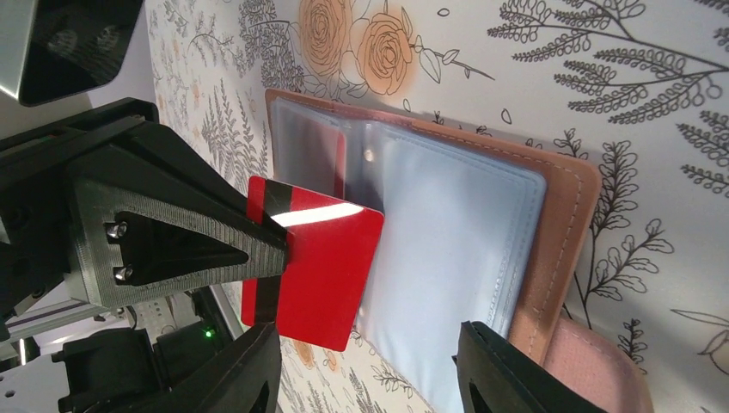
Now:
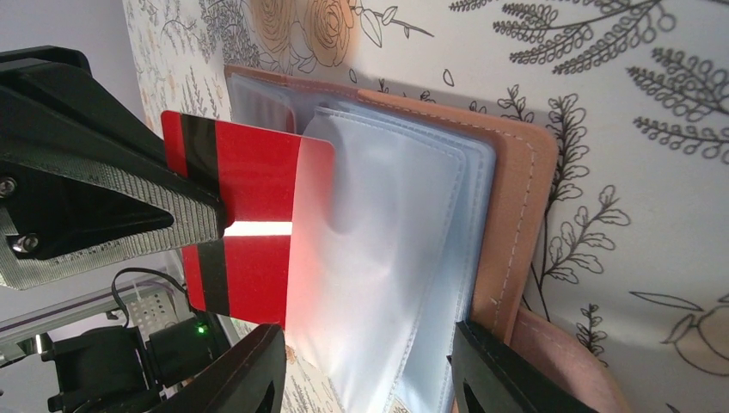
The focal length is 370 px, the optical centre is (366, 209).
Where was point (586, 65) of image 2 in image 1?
[640, 118]
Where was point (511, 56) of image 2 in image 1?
[570, 104]
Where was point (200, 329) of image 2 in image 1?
[208, 334]
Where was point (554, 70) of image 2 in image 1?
[610, 120]
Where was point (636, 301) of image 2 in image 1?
[676, 318]
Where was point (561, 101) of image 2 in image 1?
[615, 146]
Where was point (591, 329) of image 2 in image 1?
[632, 340]
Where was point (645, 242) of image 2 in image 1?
[686, 268]
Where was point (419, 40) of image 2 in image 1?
[480, 81]
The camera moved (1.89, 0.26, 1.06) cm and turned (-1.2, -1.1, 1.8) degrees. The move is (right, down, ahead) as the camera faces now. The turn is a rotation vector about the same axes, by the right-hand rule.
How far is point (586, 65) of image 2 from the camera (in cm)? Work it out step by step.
In image 1: (640, 118)
Lens distortion: small
Without the rotation = (640, 118) rotated by (1.2, 1.1, -1.8) degrees = (650, 99)
Parallax in x = 650 − 586 = 64 px
Pixels from centre = 650 − 366 = 284 px
Depth = (focal length × move right − pixels from centre × move ahead) / parallax = (370 × 1.89 − 284 × 1.06) / 64 = (699.3 − 301.04) / 64 = 398.26 / 64 = 6.2 cm
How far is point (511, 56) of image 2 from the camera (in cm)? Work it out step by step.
In image 1: (570, 104)
Lens distortion: small
Without the rotation = (570, 104) rotated by (1.2, 1.1, -1.8) degrees = (577, 88)
Parallax in x = 577 − 511 = 66 px
Pixels from centre = 577 − 366 = 211 px
Depth = (focal length × move right − pixels from centre × move ahead) / parallax = (370 × 1.89 − 211 × 1.06) / 66 = (699.3 − 223.66) / 66 = 475.64 / 66 = 7.2 cm
